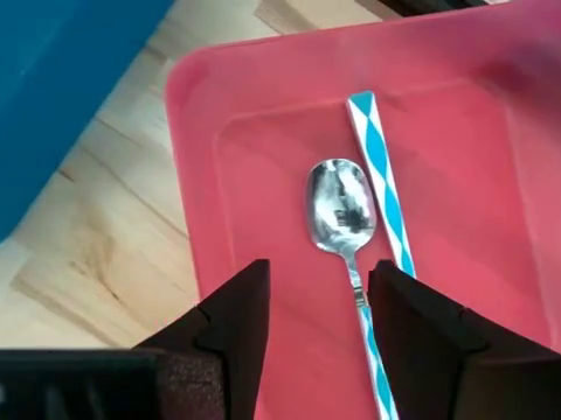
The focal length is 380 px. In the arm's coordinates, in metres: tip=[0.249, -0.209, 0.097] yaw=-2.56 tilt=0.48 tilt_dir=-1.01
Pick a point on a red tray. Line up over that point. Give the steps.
Red tray: at (513, 210)
Where the gripper would land: (302, 266)
Error right in the picture: about 0.117 m
Error up in the picture: about 0.031 m
Picture right, in the arm's axes = (cos(yaw), sin(yaw)) = (cos(-2.56), sin(-2.56)) = (-0.836, -0.549)
Picture up, in the arm's axes = (-sin(yaw), cos(yaw)) = (0.549, -0.836)
Move = error right * picture right + error up * picture up = 0.117 * (-0.836, -0.549) + 0.031 * (0.549, -0.836) = (-0.081, -0.090) m
Goal = tip + move = (0.249, -0.209) + (-0.081, -0.090) = (0.168, -0.299) m
Distance to move = sqrt((-0.081)^2 + (-0.090)^2) = 0.121 m
Already lined up (within 0.02 m)? 0.121 >= 0.02, so no
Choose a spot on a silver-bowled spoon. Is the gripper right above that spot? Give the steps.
Silver-bowled spoon: at (338, 210)
Where the gripper would land: (302, 266)
Error right in the picture: about 0.017 m
Error up in the picture: about 0.028 m
Picture right, in the arm's axes = (cos(yaw), sin(yaw)) = (cos(-2.56), sin(-2.56)) = (-0.836, -0.549)
Picture up, in the arm's axes = (-sin(yaw), cos(yaw)) = (0.549, -0.836)
Move = error right * picture right + error up * picture up = 0.017 * (-0.836, -0.549) + 0.028 * (0.549, -0.836) = (0.001, -0.033) m
Goal = tip + move = (0.249, -0.209) + (0.001, -0.033) = (0.250, -0.242) m
Distance to move = sqrt(0.001^2 + (-0.033)^2) = 0.033 m
Lined up (within 0.02 m)? 0.033 >= 0.02, so no
